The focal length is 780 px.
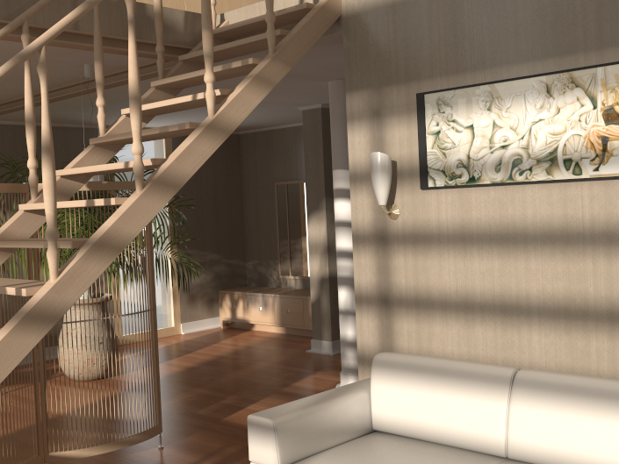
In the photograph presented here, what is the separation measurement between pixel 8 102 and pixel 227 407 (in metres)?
3.32

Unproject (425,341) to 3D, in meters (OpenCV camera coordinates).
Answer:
(0.59, 0.56, 4.03)

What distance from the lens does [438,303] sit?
13.0ft

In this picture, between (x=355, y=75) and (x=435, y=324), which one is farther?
(x=355, y=75)

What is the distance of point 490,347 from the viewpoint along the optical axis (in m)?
3.77

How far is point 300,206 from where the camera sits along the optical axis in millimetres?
9142

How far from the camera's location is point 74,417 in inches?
221

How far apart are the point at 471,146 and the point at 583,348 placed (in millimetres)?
1060

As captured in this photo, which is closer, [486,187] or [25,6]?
[486,187]

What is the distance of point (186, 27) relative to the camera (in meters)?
4.82

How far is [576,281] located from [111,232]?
2018 millimetres

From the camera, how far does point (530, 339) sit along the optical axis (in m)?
3.63

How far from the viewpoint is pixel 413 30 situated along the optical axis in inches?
156

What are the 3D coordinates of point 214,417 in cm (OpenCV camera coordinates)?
(-66, 129, 543)

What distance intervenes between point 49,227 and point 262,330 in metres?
6.17

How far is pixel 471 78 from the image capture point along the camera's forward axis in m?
3.75

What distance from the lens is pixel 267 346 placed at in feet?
26.5

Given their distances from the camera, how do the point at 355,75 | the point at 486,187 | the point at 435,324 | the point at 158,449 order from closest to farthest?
the point at 486,187, the point at 435,324, the point at 355,75, the point at 158,449

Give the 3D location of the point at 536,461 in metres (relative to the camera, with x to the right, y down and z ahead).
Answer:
(0.89, 0.90, 3.08)

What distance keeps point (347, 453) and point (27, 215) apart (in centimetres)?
197

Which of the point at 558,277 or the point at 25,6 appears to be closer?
the point at 558,277

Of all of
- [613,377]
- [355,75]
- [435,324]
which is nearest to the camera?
[613,377]

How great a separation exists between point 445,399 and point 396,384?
10.6 inches
